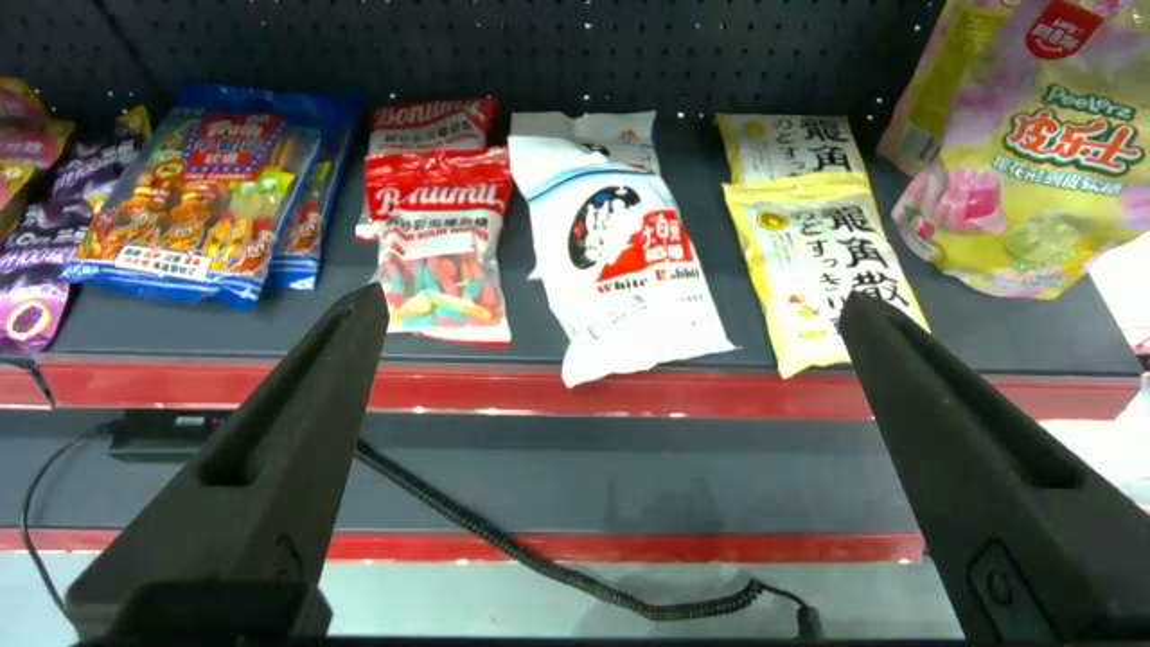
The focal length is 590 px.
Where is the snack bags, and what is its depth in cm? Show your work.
Pixel: (631, 234)
Opposite edges: (596, 153), (648, 368)
Apparent span = sqrt((648 - 596)^2 + (368 - 153)^2) = 221 px
Actual span ≈ 17.6 cm
Depth = focal length * actual span / apparent span = 590 * 17.6 / 221 = 47.0 cm
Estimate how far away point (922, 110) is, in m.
0.519
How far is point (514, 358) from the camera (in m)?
0.448
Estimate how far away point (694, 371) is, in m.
0.443
